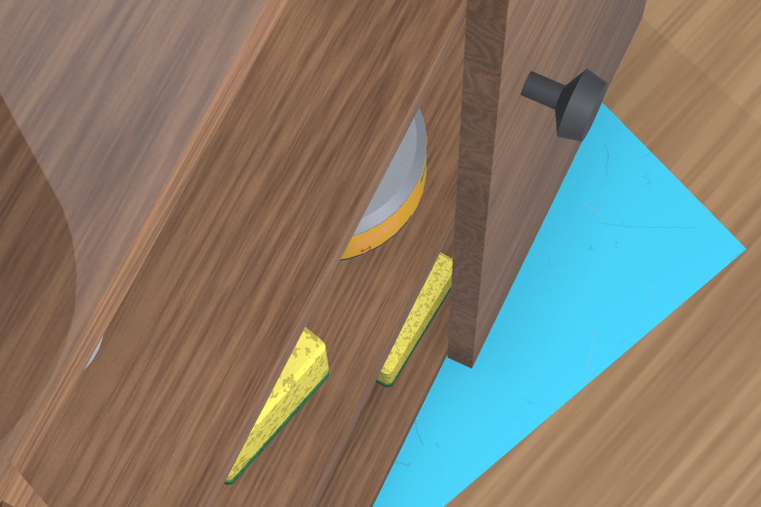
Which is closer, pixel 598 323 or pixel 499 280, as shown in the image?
pixel 499 280

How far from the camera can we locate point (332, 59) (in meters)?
0.609

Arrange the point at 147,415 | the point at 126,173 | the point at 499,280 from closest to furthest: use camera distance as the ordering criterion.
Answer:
the point at 126,173, the point at 147,415, the point at 499,280

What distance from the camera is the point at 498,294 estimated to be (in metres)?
0.951

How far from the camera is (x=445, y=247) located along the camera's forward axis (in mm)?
996

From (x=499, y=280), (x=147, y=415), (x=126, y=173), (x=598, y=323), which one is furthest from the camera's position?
(x=598, y=323)

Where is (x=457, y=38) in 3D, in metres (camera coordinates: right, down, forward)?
(0.033, -0.093, 0.824)

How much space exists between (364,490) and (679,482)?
16.0 centimetres

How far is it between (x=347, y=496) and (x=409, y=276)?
0.660 ft

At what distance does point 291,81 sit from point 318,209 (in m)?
0.044

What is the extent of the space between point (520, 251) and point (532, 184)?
0.086m

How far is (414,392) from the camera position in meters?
0.970

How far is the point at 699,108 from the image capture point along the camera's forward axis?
103.6 centimetres

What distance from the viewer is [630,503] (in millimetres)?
964

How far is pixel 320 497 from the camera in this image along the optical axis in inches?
37.51

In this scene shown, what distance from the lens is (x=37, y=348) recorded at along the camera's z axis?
0.376 metres

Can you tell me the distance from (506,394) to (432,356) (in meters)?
0.044

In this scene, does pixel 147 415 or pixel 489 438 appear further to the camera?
pixel 489 438

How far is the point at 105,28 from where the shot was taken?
1.312ft

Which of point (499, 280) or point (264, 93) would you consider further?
point (499, 280)

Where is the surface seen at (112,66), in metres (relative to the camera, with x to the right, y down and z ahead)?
(-0.056, -0.039, 0.397)

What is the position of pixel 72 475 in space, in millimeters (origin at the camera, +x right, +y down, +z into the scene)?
(-91, 66, 565)

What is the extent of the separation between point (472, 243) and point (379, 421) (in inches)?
7.07
